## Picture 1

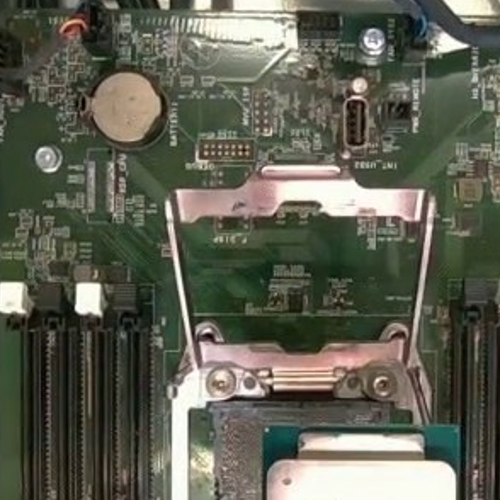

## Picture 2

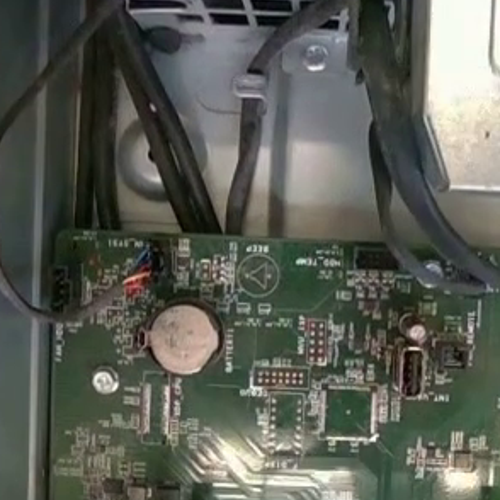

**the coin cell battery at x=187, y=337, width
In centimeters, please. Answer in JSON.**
{"result_cm": 2.2}

